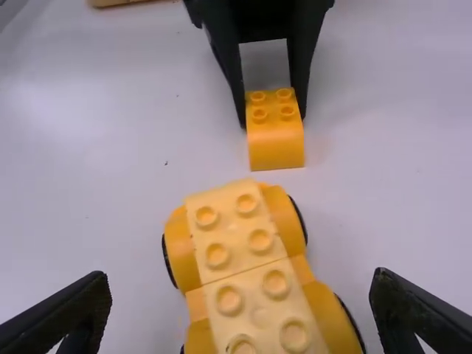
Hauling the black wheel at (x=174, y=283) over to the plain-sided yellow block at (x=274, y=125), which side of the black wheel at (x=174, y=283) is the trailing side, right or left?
Left.

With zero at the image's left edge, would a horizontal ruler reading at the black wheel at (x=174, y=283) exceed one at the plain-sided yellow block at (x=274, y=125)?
No.

